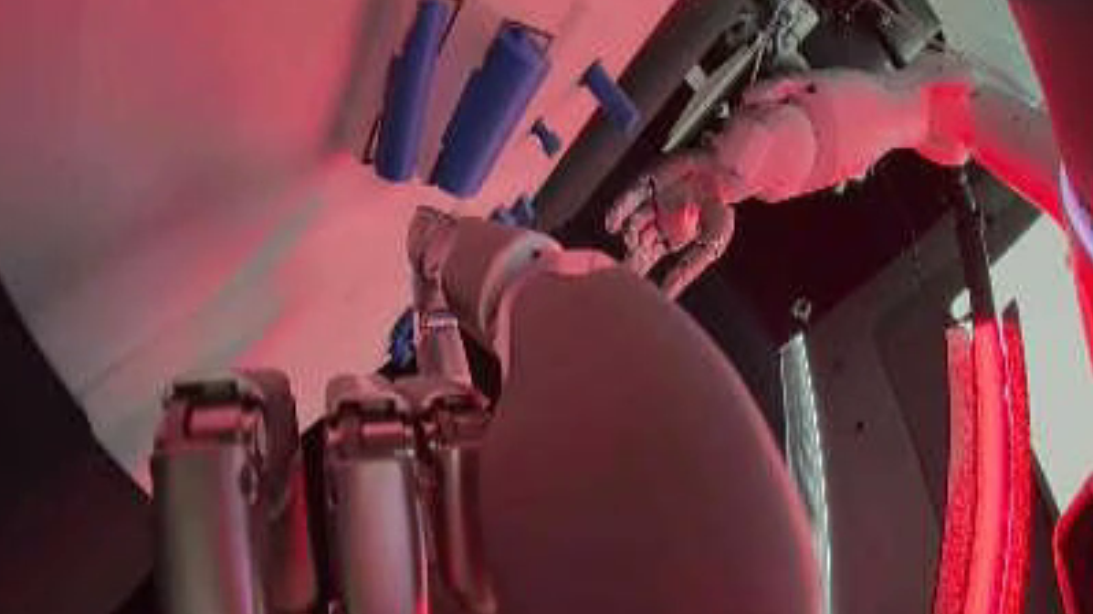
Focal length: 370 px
[INFO] the blue cylinder at (497, 94) aperture needed: 2.3 centimeters
[INFO] the blue cylinder at (497, 94) major axis length: 6.1 centimeters
